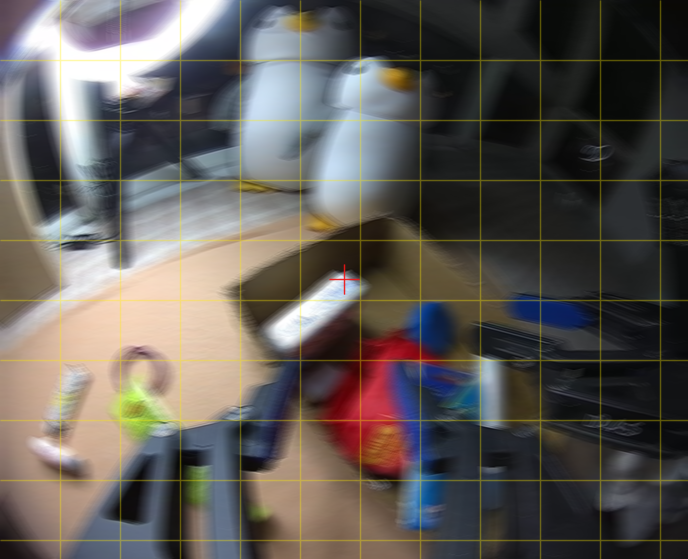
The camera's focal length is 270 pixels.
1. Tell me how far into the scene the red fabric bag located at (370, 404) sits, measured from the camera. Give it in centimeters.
About 16.5 cm
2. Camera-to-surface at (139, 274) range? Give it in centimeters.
About 22.9 cm
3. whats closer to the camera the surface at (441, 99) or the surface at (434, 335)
The surface at (434, 335)
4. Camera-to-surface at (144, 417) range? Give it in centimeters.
About 14.6 cm
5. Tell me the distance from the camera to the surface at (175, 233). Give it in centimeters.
About 27.6 cm
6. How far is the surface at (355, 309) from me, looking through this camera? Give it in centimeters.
About 20.6 cm
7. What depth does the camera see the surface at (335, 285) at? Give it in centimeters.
About 18.9 cm
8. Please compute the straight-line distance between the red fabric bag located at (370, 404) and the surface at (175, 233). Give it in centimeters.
About 29.5 cm
